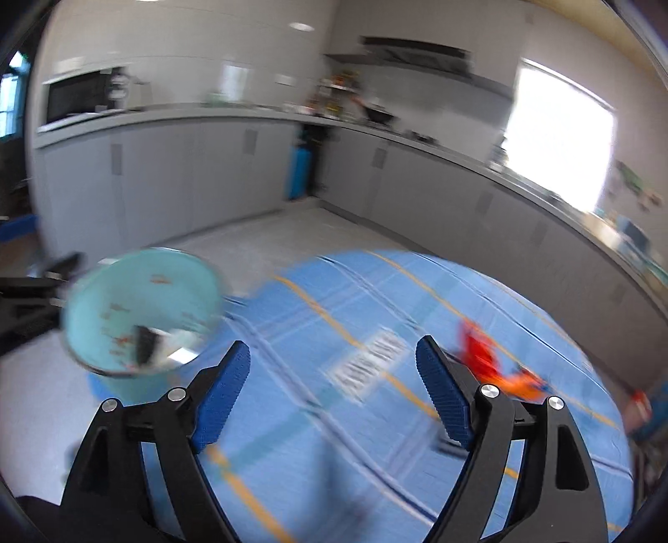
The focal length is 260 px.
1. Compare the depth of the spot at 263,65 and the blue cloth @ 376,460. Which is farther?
The spot at 263,65
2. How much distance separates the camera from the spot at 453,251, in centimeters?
About 168.1 centimeters
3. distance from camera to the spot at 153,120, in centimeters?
About 81.3 centimeters
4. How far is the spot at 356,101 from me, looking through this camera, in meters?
About 1.689 meters
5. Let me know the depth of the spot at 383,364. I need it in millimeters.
About 231 millimeters
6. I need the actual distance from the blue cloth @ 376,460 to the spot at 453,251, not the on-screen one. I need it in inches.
About 69.6 inches
